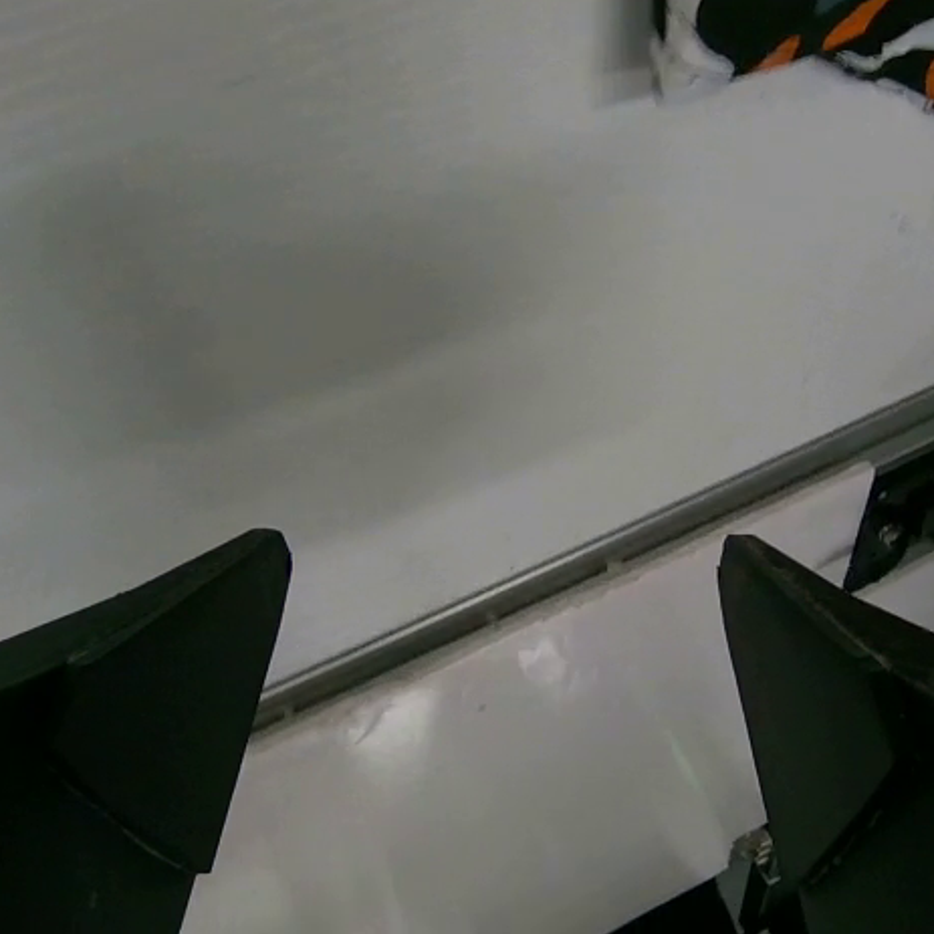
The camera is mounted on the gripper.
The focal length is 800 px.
### remaining TCP advance to the metal rail at (705,505) in millimetres? Roughly is fine.
126

### How far left/right must the TCP travel to sit in line with the metal rail at (705,505) in millimetres? Roughly is fine. Use signs: + is right.
83

